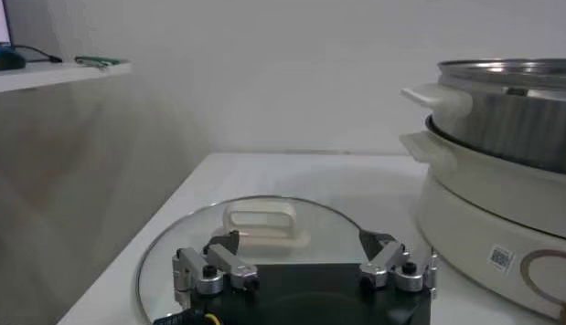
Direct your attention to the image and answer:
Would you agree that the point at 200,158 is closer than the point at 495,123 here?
No

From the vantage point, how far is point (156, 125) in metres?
0.724

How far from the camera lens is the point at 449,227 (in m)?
0.330

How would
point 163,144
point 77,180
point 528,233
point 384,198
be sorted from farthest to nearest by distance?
point 77,180 > point 163,144 > point 384,198 > point 528,233

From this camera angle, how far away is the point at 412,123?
0.666m

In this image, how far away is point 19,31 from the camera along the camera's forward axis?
664 millimetres

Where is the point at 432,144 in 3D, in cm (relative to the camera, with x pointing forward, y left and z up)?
(33.3, -16.7, 2.0)

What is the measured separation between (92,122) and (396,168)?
2.364ft

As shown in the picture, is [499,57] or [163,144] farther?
[163,144]

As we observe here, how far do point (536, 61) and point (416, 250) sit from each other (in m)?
0.314

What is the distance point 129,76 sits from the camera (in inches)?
26.98

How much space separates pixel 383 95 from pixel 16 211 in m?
1.046

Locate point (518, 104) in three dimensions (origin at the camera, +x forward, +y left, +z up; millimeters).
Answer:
(242, -192, 47)

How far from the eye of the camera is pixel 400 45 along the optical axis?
0.611 m

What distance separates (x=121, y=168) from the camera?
776 millimetres

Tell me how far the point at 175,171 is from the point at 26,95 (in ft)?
1.292

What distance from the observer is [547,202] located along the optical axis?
24.4cm

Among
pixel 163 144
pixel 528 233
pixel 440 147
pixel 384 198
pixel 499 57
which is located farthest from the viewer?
pixel 163 144

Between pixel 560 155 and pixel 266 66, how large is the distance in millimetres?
531

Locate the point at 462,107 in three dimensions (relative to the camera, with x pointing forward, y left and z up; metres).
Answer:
(0.283, -0.170, 0.053)

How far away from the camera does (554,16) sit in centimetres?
56.5

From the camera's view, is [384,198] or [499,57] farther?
[499,57]

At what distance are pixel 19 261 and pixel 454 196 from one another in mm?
1215
